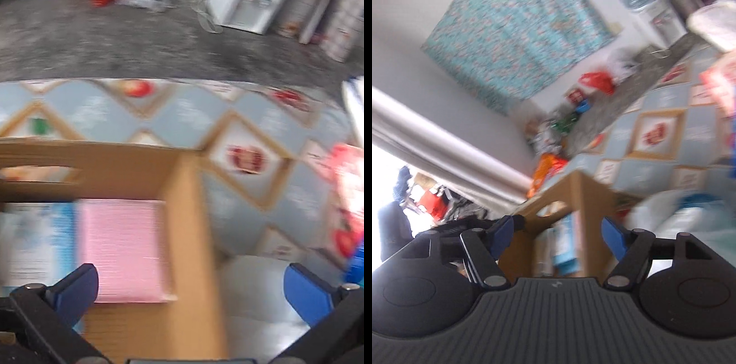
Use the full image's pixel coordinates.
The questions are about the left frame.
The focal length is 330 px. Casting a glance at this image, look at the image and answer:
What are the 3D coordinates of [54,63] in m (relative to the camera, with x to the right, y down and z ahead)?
(-0.450, -0.416, 1.064)

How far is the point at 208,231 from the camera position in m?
0.256

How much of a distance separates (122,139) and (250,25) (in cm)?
137.9

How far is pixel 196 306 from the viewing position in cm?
25.1

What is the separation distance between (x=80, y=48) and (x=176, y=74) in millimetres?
376

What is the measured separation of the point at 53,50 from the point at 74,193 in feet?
3.244

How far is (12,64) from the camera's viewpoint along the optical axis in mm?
1012

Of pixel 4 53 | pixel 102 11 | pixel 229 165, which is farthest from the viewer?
pixel 102 11

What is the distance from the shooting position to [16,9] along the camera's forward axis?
1.169m

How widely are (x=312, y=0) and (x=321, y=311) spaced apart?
1.785 meters

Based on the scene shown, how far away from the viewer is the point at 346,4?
144.2 centimetres

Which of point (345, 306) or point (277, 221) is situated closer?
point (345, 306)

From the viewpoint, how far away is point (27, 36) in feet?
3.618

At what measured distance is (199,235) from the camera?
25.9 centimetres

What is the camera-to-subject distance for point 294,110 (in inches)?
21.98

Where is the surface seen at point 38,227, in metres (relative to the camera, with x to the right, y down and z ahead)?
(-0.140, 0.043, 0.303)

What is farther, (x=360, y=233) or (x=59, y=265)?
(x=360, y=233)
